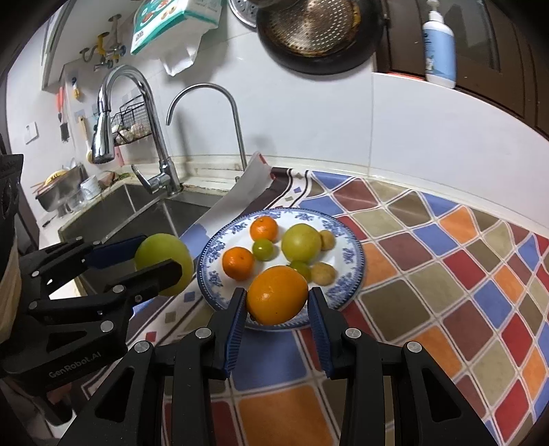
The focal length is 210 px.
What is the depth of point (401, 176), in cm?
34.2
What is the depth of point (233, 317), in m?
0.093
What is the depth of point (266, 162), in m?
0.425
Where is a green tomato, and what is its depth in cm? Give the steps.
Position in the image: (261, 248)
Edge pixels: (263, 238), (263, 260)
Span in pixels = 260 − 238 = 22 px
True span ≈ 2.9 cm
Depth = focal length × true span ÷ span in pixels = 210 × 2.9 ÷ 22 = 27.7 cm
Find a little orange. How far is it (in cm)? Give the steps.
Position in the image: (264, 228)
Edge pixels: (250, 228), (277, 229)
Span in pixels = √((277 − 250)² + (229 − 228)²) = 27 px
True span ≈ 3.9 cm
Depth = focal length × true span ÷ span in pixels = 210 × 3.9 ÷ 27 = 30.3 cm
